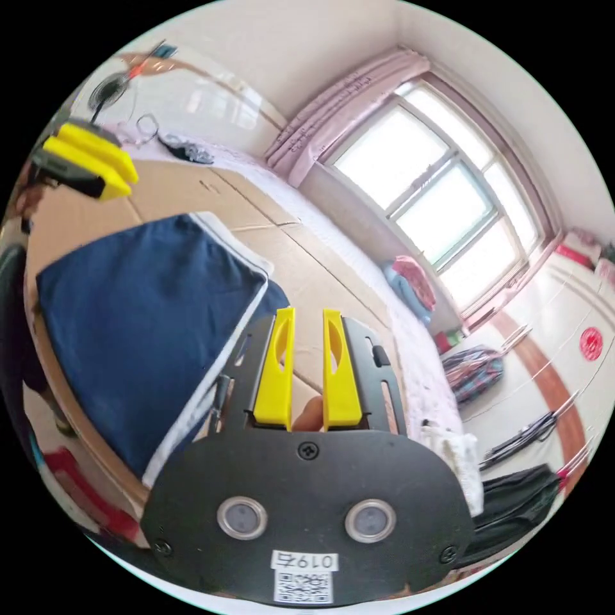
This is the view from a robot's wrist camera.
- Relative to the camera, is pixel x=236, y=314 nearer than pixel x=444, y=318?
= yes
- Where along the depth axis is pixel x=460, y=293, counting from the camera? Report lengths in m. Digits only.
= 2.126
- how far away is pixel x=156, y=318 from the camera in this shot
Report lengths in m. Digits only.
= 0.159
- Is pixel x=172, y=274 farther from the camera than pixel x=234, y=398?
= yes
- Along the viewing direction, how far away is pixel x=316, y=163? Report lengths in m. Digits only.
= 1.670
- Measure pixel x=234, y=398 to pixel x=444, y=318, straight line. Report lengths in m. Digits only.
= 2.819
